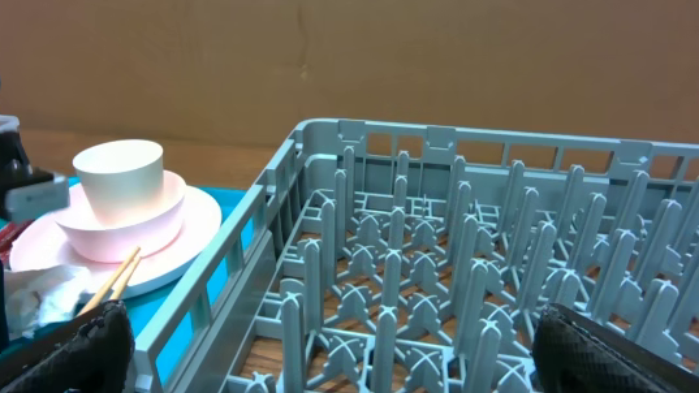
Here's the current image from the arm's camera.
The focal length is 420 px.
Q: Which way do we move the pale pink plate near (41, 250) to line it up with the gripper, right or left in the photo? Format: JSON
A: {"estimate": "right"}
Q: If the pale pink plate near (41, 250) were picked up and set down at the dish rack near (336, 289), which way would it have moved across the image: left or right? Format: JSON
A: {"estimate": "right"}
